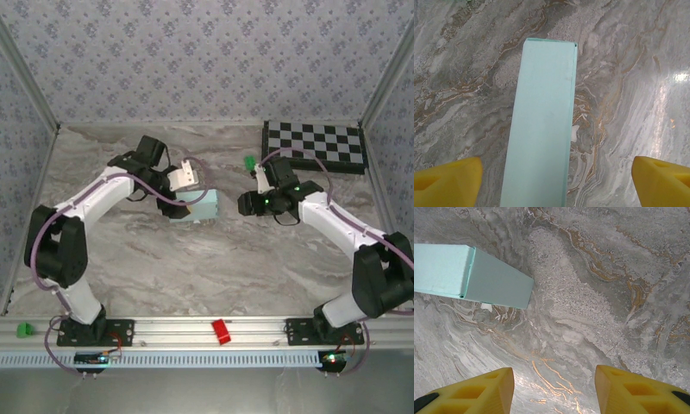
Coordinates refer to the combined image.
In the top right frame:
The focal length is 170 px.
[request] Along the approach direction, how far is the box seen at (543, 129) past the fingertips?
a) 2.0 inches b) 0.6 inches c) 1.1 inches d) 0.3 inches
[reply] c)
